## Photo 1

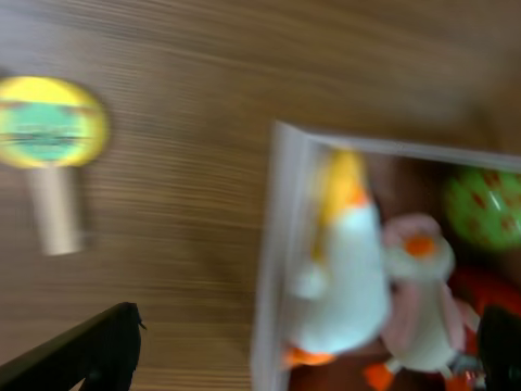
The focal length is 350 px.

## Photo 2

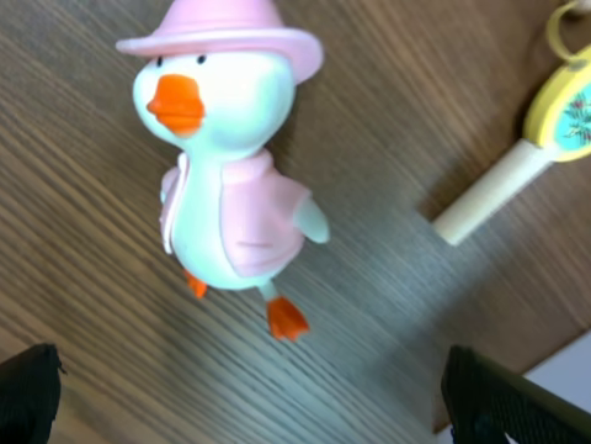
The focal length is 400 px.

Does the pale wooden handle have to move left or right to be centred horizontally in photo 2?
Left
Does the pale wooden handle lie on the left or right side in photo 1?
Left
